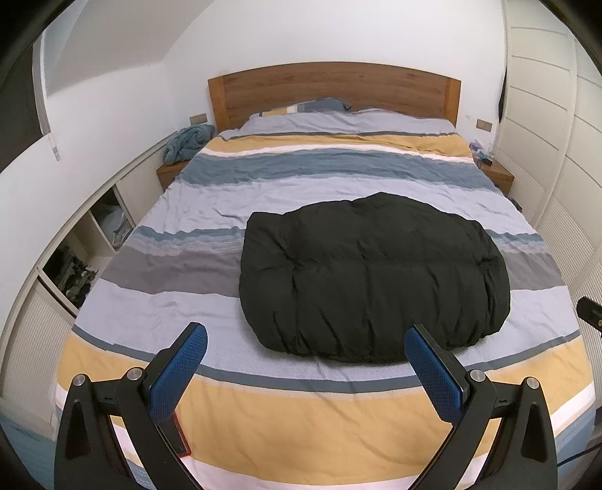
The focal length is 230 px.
pixel of the wooden headboard ... (335,91)
black padded garment (x, y) ... (373,279)
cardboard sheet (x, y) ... not found
deeper of the point at (221,72) and the bed near (263,407) ... point at (221,72)
farther object (the point at (158,171) | the point at (309,81)) ... point at (158,171)
real distance the point at (405,91) to the point at (153,371) (centimetres) ... 176.4
